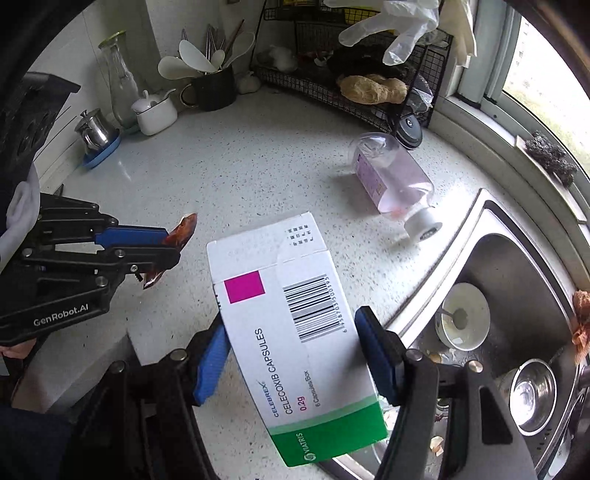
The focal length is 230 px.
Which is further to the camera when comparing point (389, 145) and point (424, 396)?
point (389, 145)

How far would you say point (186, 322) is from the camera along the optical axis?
18.8 cm

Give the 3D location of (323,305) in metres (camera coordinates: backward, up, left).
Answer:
(-0.096, -0.024, -0.012)

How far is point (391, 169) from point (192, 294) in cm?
24.3

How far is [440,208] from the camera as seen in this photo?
0.784ft

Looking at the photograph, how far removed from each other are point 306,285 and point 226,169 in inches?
9.57

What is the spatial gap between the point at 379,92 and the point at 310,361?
31.2 centimetres

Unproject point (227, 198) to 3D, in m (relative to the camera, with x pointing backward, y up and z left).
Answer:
(-0.254, 0.063, 0.084)

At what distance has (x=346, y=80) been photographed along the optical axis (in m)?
0.247

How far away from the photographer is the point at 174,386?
0.056 metres

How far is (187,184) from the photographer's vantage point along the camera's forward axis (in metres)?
0.272

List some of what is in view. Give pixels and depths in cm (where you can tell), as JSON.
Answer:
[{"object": "steel cup", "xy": [532, 391]}, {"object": "packet", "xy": [184, 229], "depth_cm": 13.9}, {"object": "white bowl", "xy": [462, 318], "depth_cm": 32.8}, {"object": "steel sink", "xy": [516, 266]}, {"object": "glass bottle", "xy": [118, 74]}]

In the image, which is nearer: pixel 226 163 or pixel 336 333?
pixel 336 333

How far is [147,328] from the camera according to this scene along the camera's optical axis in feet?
0.606

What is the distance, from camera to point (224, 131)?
1.074 ft

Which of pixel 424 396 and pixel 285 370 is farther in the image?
pixel 285 370

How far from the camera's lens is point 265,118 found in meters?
0.339

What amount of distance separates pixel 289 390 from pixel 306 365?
1.4 cm
